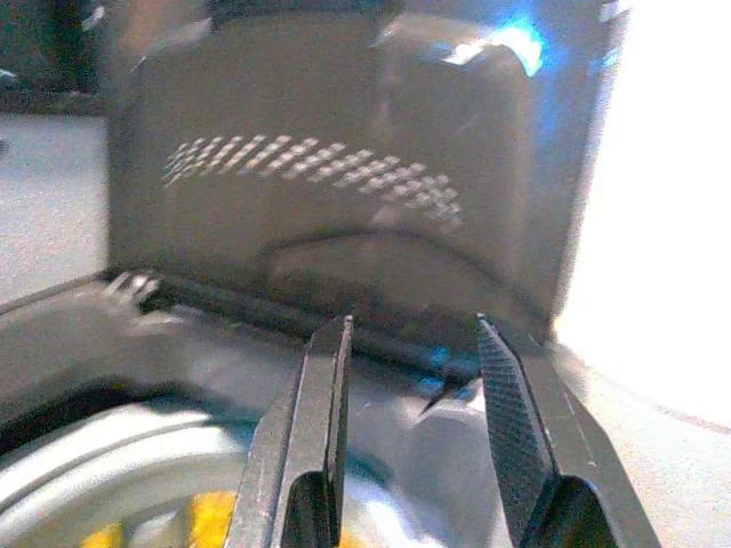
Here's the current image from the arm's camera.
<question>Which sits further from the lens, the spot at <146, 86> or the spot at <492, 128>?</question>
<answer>spot at <146, 86></answer>
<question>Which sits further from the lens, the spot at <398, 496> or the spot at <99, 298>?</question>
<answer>spot at <99, 298></answer>
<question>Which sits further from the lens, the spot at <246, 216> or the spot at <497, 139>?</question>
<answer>spot at <246, 216></answer>
